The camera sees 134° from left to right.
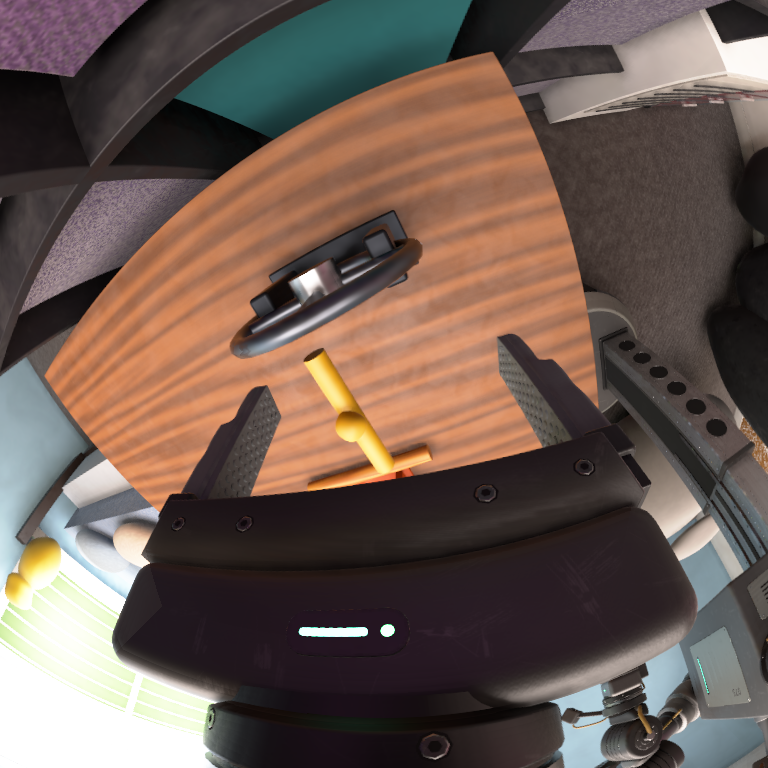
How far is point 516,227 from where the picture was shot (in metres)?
0.336

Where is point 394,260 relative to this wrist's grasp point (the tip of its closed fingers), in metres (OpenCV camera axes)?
(0.008, -0.078, 0.050)

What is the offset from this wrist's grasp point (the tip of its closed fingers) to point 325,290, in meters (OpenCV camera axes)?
(-0.045, -0.072, 0.098)

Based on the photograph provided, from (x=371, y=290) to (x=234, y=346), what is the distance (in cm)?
11.0

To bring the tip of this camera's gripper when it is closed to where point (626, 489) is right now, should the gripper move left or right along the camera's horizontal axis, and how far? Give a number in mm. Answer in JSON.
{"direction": "right", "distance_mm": 45}

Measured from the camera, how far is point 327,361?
0.207m

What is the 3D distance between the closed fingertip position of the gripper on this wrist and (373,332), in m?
0.267

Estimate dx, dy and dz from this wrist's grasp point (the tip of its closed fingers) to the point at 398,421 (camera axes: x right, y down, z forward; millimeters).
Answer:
(22, 58, 331)

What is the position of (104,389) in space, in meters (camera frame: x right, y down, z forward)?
(-0.538, 0.011, 0.472)

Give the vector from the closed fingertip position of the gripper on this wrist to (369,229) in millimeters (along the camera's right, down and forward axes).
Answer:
(-15, -170, 186)

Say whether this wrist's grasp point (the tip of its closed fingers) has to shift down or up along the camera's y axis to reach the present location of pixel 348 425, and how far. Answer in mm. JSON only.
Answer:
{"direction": "down", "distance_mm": 29}

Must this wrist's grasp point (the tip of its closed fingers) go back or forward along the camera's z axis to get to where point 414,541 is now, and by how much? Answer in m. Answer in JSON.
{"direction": "back", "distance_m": 0.101}

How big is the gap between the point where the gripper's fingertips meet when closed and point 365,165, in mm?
285

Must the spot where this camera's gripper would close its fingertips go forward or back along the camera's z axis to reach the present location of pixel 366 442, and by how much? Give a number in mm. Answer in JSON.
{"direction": "forward", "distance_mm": 82}

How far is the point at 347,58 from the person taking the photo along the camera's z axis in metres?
0.271

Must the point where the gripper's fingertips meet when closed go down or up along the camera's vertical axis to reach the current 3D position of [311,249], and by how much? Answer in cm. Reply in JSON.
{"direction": "up", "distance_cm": 15.6}

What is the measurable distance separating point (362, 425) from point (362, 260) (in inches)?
7.41

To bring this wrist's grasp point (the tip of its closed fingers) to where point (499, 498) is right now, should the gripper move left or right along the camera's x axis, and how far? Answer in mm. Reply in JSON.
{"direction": "right", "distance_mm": 22}

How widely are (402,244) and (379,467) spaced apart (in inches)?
7.19

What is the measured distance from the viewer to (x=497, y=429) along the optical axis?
488 millimetres
